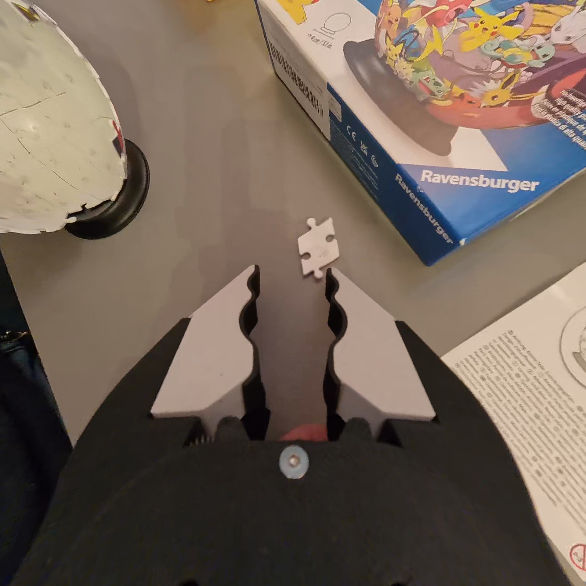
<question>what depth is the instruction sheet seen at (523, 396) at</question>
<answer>Roughly 136 mm from the viewpoint.</answer>
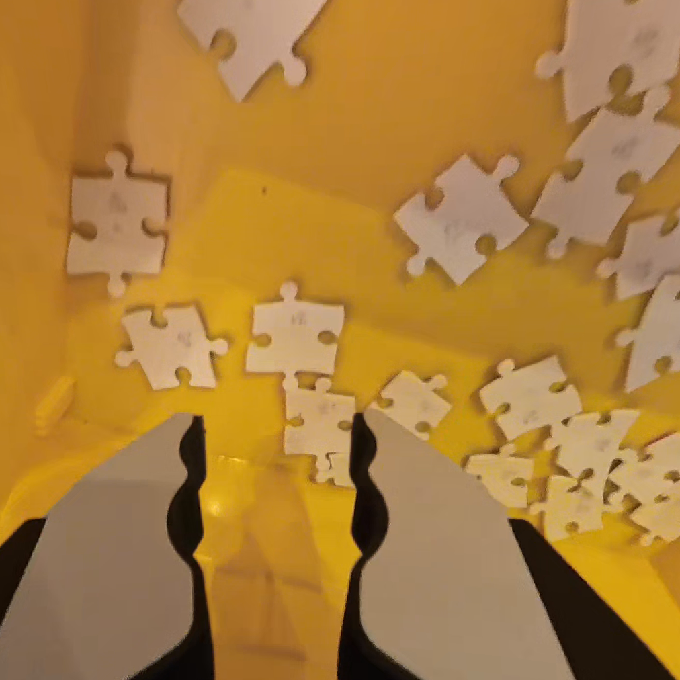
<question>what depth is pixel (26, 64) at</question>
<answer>Roughly 121 mm from the viewpoint.</answer>
